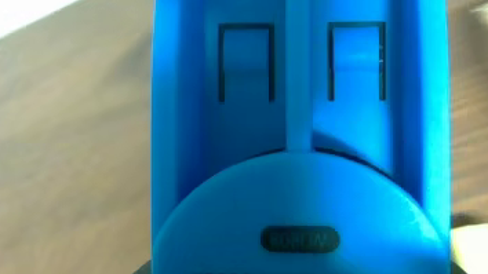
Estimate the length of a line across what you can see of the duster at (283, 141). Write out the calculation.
True size ~ 5.0 cm
Endpoints: (152, 141), (448, 141)
Apparent size = 448 - 152 = 296 px
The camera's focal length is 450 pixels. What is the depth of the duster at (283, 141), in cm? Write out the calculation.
Distance = focal length * true size / apparent size = 450 * 5.0 / 296 = 7.6 cm
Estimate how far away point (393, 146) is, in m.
0.078
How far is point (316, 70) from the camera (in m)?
0.079
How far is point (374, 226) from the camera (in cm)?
7.1
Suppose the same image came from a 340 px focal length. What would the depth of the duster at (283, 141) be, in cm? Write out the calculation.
Distance = focal length * true size / apparent size = 340 * 5.0 / 296 = 5.7 cm
